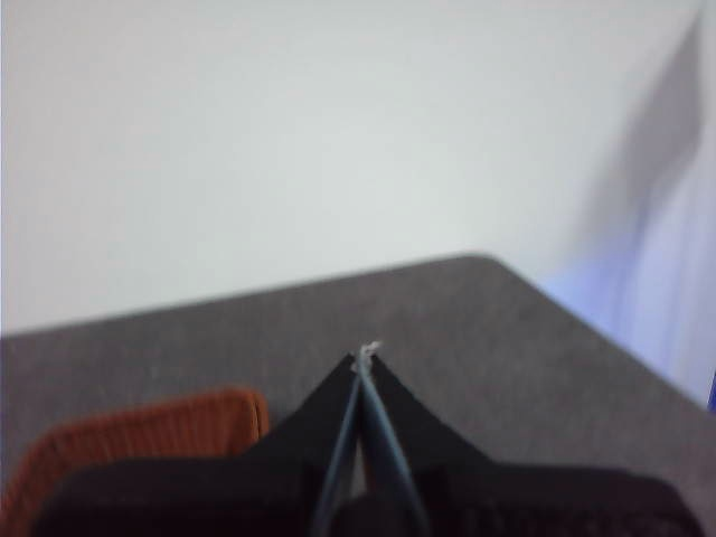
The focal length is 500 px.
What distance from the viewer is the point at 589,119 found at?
799mm

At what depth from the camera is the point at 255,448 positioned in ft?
0.276

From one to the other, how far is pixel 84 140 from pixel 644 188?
0.870 m

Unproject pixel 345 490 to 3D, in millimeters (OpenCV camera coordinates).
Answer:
(-4, 46, 103)

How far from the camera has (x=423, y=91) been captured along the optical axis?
0.727 m

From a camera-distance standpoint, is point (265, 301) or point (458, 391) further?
point (265, 301)

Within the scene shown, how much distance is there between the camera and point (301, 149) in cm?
72.0

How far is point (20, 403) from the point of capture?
576 millimetres

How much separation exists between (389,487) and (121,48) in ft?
2.267

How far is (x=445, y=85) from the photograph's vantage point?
0.730 meters

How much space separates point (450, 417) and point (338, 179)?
1.287 feet

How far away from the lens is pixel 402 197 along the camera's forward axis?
784 millimetres

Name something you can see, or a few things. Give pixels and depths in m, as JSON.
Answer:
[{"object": "basket", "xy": [135, 442], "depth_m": 0.449}]

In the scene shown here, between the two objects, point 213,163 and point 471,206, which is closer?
point 213,163

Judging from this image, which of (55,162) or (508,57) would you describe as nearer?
(55,162)

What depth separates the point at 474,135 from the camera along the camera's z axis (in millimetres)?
769

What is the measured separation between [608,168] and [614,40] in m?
0.195

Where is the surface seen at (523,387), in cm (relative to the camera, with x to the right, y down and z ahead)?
(16.8, 13.0, 54.4)
